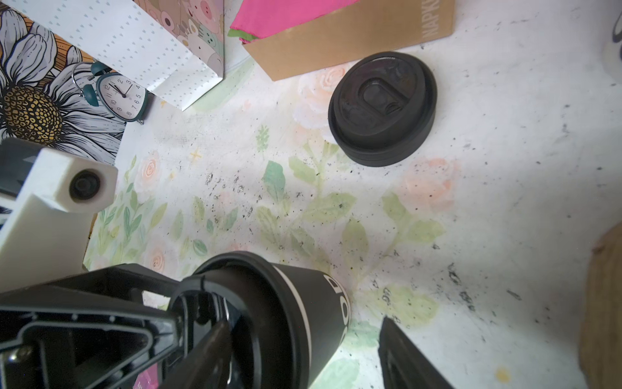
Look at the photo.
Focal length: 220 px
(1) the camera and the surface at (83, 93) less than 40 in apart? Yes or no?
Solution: Yes
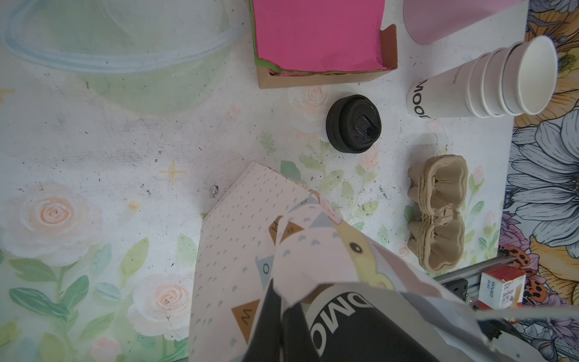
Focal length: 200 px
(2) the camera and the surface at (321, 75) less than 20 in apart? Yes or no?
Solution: Yes
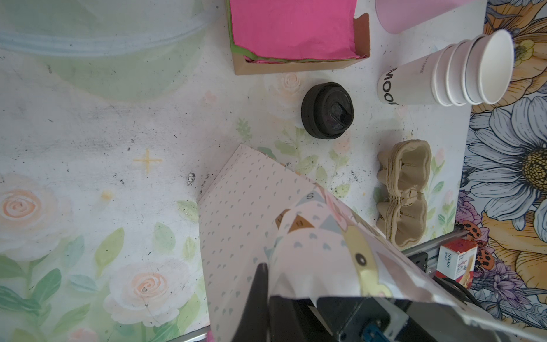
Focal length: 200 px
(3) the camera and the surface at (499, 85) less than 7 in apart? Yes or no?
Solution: No
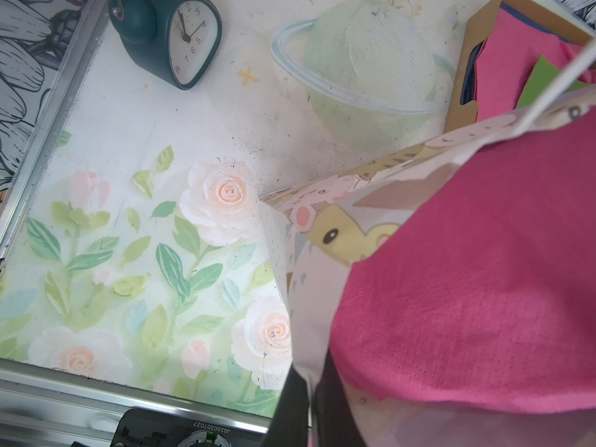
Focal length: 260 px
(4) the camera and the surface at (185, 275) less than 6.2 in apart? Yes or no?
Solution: No
